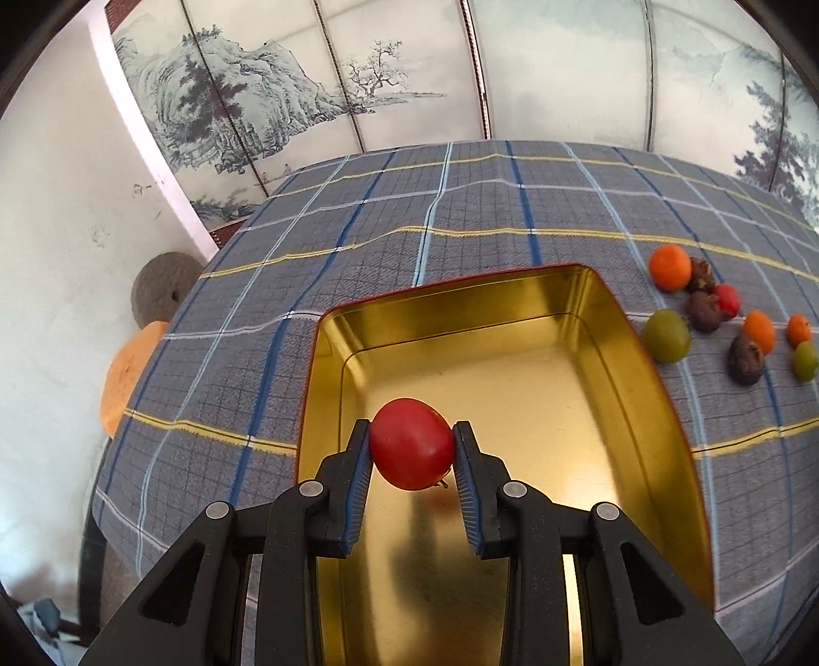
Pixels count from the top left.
- gripper aperture needed for the red fruit at x=410, y=438 in cm?
- 3.3 centimeters
- Determine whether the green fruit at x=666, y=336 or the red fruit at x=410, y=438 is closer to the camera.
- The red fruit
- Between the red fruit at x=410, y=438 and the gold tray at x=536, y=357, what's the distance in cm?
- 12.4 centimeters
